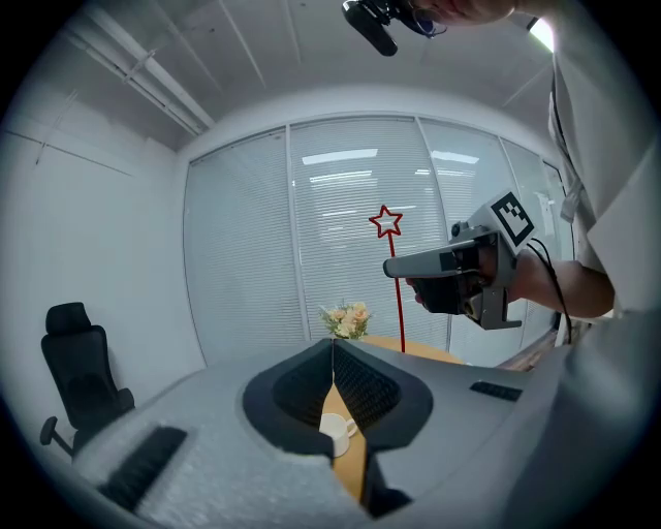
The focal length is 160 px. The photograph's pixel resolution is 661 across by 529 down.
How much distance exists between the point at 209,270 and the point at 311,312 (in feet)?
2.975

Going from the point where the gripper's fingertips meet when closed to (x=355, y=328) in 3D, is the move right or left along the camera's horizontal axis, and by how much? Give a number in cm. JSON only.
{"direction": "right", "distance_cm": 7.2}

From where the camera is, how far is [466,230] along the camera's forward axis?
16.7 centimetres

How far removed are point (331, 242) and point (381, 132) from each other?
3.185 ft

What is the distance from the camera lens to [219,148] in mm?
1034

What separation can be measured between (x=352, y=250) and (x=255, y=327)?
925mm

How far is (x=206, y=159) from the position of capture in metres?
1.060

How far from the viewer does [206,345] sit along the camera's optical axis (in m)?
1.119

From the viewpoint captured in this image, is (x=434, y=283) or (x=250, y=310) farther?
(x=250, y=310)

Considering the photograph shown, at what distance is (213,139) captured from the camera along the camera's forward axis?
1.035 m

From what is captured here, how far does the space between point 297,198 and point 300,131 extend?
1.972 ft

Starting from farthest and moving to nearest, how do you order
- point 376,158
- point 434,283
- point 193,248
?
point 193,248
point 376,158
point 434,283

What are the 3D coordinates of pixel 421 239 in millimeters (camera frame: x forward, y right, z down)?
(994, 633, -170)

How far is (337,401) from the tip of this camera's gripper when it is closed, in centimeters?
52.9

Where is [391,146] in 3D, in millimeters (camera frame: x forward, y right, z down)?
(979, 462, -895)

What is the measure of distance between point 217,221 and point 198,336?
107.2 cm

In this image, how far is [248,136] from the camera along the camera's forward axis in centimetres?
101.7

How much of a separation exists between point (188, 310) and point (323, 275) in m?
1.300

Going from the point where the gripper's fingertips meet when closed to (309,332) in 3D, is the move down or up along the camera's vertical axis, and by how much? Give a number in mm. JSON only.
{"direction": "down", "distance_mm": 440}

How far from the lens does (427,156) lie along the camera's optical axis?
0.960 m

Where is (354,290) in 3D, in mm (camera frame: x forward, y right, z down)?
(1033, 158, 185)

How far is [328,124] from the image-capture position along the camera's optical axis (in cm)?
100.1

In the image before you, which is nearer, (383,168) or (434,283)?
(434,283)

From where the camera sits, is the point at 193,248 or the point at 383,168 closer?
the point at 383,168

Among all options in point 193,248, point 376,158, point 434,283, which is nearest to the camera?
point 434,283

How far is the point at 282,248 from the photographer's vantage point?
1049 mm

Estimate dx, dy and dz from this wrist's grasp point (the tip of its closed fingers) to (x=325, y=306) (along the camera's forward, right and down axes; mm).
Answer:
(936, -45, 241)
